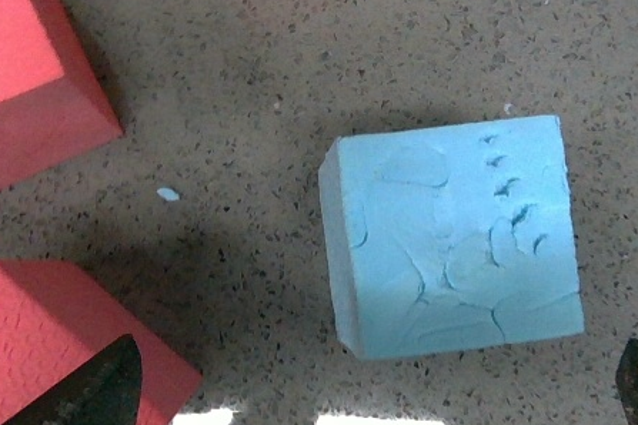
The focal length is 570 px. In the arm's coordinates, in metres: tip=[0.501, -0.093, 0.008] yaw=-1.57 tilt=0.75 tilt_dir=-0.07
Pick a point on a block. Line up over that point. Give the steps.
Block: at (451, 250)
Spot straight below the gripper: (326, 371)
Gap right in the picture ≈ 0.025 m
Gap up in the picture ≈ 0.029 m
Picture right, in the arm's axes = (cos(yaw), sin(yaw)) = (cos(-1.57), sin(-1.57)) = (0.001, -1.000)
Picture up, in the arm's axes = (-sin(yaw), cos(yaw)) = (1.000, 0.001)
Move = gap right × picture right + gap up × picture up = 0.025 × (0.001, -1.000) + 0.029 × (1.000, 0.001) = (0.029, -0.025) m
Target = tip + move = (0.501, -0.093) + (0.029, -0.025) = (0.530, -0.118) m
Length of the move = √(0.029² + (-0.025)²) = 0.038 m
Lined up before the move (within 0.02 m)? 0.038 ≥ 0.02, so no
